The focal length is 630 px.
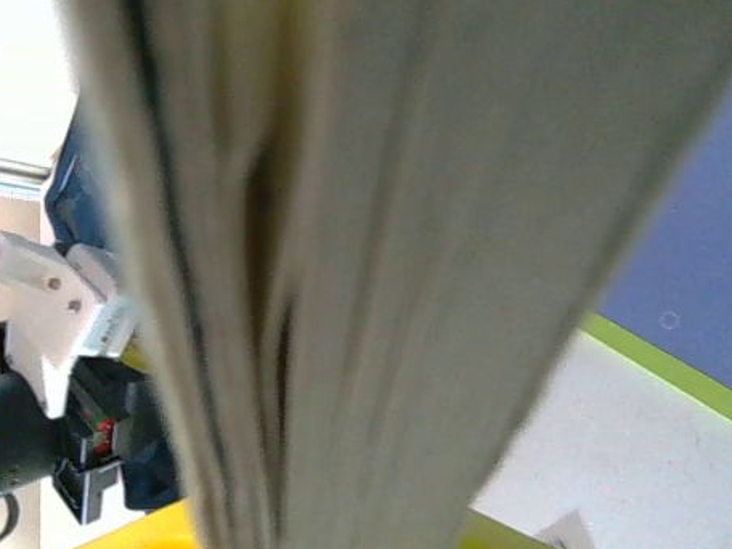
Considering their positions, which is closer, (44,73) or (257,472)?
(257,472)

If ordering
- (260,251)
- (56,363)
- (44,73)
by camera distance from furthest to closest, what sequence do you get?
1. (44,73)
2. (56,363)
3. (260,251)

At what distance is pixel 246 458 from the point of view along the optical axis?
2.11 inches

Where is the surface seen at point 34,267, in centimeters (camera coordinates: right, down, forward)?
(-15.0, -0.3, 27.2)

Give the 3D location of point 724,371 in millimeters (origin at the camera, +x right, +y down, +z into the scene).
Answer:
(130, 35, 240)

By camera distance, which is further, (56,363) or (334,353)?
(56,363)

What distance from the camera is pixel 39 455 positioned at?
0.287 m

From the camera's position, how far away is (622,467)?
26.4 centimetres

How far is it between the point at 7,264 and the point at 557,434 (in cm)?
25.6

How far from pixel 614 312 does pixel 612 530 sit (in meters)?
0.089

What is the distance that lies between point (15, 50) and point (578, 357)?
613mm

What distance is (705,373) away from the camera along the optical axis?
244mm

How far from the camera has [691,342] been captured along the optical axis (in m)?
0.249

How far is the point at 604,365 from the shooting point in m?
0.273

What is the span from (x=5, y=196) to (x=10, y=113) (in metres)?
0.160

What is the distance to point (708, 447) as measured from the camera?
0.244m

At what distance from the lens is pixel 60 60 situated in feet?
2.070

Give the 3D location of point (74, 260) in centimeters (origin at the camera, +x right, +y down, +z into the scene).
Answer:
(-13.2, -0.6, 27.4)

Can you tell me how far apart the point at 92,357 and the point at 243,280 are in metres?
0.284

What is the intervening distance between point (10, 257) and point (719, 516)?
0.303m

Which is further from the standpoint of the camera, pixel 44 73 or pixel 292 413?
pixel 44 73

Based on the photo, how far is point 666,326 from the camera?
10.06 inches

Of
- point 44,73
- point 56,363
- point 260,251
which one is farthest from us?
point 44,73
